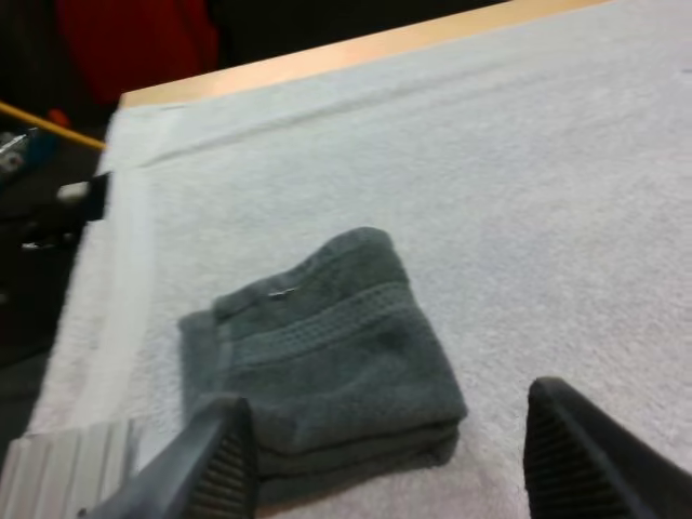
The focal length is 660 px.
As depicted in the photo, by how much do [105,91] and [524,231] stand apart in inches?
33.91

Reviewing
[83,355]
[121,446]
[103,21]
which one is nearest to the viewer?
[121,446]

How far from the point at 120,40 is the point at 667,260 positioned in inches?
35.49

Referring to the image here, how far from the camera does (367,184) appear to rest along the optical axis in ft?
1.76

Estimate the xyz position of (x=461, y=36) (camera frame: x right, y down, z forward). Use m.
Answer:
(0.102, -0.238, 0.669)

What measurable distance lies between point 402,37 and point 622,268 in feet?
1.22

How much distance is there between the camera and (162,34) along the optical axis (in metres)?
1.03

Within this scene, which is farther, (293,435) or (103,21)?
(103,21)

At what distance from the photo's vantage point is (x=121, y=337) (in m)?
0.47

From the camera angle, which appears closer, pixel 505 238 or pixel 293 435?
pixel 293 435

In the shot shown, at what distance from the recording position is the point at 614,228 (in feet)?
1.50

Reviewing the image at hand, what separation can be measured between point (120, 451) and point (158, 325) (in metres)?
0.10

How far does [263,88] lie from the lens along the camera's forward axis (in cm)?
66.4

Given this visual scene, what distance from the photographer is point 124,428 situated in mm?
401

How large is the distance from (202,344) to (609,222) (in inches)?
11.34

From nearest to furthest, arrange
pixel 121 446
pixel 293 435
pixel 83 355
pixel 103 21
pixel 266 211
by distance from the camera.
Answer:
pixel 293 435 → pixel 121 446 → pixel 83 355 → pixel 266 211 → pixel 103 21

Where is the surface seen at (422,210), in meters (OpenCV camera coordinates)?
(0.048, -0.047, 0.504)

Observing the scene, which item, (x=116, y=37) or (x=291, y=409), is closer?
(x=291, y=409)

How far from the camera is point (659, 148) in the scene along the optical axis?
505mm

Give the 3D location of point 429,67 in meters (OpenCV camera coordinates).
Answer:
(0.067, -0.196, 0.637)

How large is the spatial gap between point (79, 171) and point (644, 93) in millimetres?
534

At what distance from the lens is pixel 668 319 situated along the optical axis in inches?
15.74

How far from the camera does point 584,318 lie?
16.18 inches
